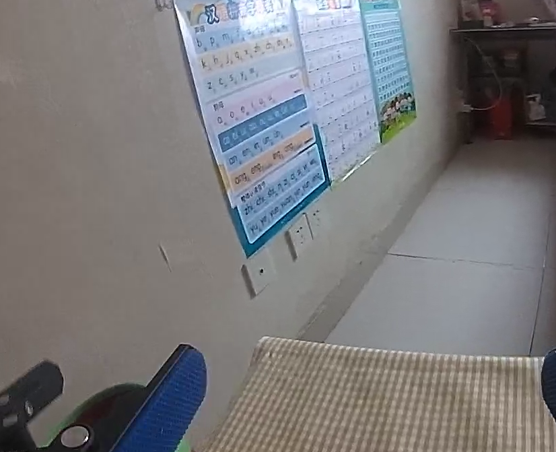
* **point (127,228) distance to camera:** 70.5 cm
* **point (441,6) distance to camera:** 196.5 cm
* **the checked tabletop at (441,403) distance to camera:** 41.0 cm
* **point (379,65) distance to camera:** 141.6 cm
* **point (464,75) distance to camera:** 225.6 cm
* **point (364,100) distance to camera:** 134.4 cm
